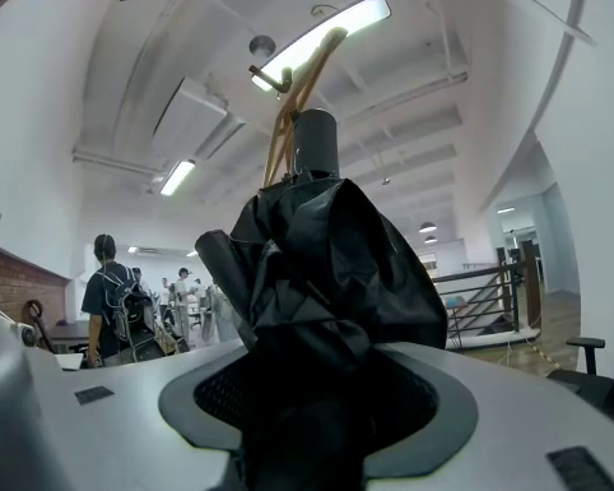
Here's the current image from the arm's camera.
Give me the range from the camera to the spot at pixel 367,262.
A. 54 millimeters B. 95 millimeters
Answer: B
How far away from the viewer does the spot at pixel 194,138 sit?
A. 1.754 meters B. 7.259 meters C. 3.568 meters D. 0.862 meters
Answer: A
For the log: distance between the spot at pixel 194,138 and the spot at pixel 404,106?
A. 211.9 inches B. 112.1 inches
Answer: B
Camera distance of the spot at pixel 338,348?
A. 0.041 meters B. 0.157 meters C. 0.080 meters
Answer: C
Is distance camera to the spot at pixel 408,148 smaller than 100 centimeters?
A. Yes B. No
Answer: B
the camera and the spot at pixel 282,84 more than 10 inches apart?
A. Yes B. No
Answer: A
